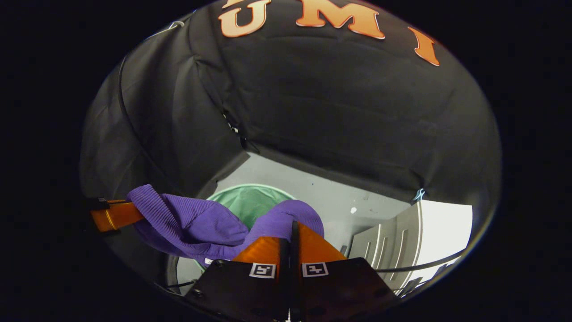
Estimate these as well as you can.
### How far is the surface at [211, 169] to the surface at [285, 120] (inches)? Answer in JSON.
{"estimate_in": 30.3}

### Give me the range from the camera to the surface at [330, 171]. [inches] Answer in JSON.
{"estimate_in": 41.4}

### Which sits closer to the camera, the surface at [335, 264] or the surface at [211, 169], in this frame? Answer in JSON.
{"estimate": "surface at [335, 264]"}

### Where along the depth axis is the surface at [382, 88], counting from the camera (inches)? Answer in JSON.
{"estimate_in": 16.6}

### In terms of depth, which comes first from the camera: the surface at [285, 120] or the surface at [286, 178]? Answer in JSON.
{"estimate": "surface at [285, 120]"}

